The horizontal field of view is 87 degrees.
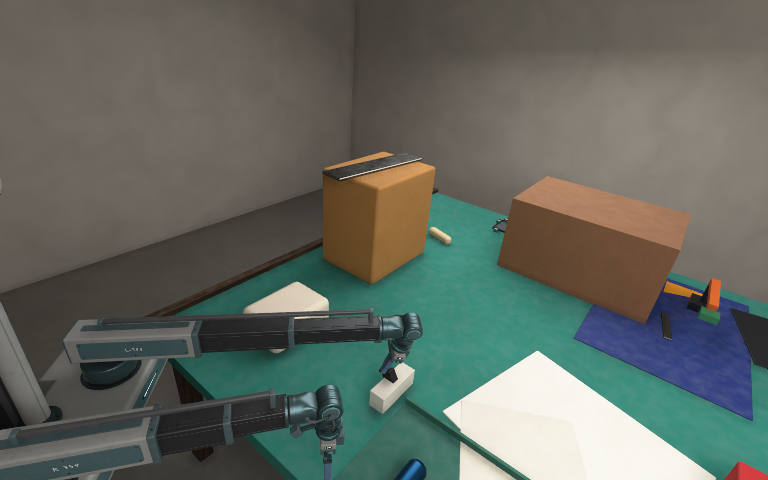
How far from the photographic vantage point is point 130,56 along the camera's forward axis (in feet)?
9.87

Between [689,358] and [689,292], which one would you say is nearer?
[689,358]

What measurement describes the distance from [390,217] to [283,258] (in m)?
0.63

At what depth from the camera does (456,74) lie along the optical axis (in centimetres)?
404.5

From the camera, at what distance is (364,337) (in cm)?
121.9

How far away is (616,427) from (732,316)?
1.16m

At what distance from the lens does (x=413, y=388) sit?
1.48 metres

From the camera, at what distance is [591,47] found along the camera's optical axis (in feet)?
10.71

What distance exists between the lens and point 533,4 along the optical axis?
134.65 inches

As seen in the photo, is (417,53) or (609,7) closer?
(609,7)

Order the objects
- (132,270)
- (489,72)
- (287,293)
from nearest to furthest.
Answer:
(287,293) < (132,270) < (489,72)

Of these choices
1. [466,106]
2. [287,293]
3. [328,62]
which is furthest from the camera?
[328,62]

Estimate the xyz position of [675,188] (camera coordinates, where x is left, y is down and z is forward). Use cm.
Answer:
(-231.3, -40.9, 322.5)

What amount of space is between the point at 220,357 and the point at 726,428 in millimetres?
1838

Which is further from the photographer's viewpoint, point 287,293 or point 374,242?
point 374,242

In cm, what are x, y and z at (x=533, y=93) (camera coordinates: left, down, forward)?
(-134.4, -131.7, 365.3)

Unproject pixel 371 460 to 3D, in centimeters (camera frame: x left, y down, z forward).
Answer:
(3.8, 66.3, 122.3)

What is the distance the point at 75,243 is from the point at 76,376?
2562mm

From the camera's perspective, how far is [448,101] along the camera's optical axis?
4195 mm

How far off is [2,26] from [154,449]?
2963 millimetres

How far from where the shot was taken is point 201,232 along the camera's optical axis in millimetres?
3890

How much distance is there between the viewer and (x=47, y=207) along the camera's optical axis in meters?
2.93

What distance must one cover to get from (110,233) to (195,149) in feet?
3.25
